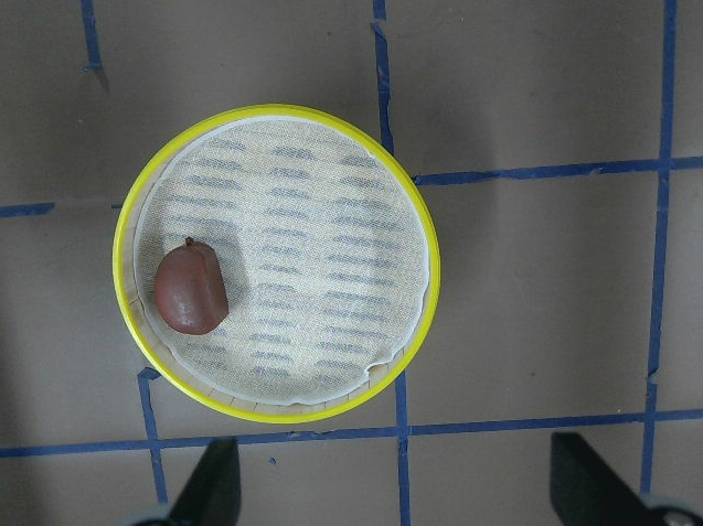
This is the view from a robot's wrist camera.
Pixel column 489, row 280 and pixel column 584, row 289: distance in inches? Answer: 3.4 inches
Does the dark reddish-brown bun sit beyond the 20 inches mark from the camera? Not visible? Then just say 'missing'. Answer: no
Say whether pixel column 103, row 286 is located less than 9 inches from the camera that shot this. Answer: no
